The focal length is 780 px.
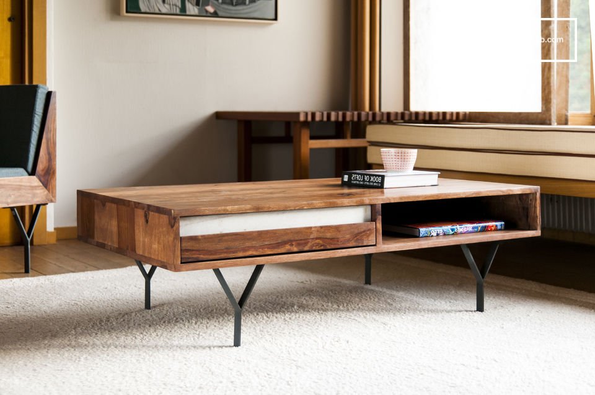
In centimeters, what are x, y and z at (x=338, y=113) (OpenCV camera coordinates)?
(20, -40, 372)

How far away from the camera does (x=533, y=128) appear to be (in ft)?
9.71

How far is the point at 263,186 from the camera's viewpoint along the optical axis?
2.34 meters

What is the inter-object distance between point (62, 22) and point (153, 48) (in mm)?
460

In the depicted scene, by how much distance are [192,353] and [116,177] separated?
214 centimetres

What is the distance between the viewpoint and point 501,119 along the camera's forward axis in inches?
159

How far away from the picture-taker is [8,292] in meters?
2.62

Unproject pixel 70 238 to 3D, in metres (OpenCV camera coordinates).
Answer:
(-1.10, 0.20, 3.82)

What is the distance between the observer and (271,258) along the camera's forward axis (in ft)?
6.26

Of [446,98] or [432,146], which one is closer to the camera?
[432,146]

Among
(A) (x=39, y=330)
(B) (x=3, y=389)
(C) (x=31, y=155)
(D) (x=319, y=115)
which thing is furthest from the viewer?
(D) (x=319, y=115)

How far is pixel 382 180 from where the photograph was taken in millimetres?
2268

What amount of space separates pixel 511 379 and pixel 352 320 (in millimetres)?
620

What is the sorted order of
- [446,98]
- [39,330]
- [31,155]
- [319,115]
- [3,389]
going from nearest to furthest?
[3,389] → [39,330] → [31,155] → [319,115] → [446,98]

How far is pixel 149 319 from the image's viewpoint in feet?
7.38

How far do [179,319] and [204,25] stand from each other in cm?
221

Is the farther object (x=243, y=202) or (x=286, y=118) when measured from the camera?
(x=286, y=118)

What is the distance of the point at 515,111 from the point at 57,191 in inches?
90.3

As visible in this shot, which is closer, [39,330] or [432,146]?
[39,330]

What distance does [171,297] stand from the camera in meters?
2.53

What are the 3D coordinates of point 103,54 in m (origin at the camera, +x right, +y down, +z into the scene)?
(-0.94, -0.69, 3.80)

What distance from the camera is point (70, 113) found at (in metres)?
3.74

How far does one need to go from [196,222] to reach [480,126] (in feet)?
5.88
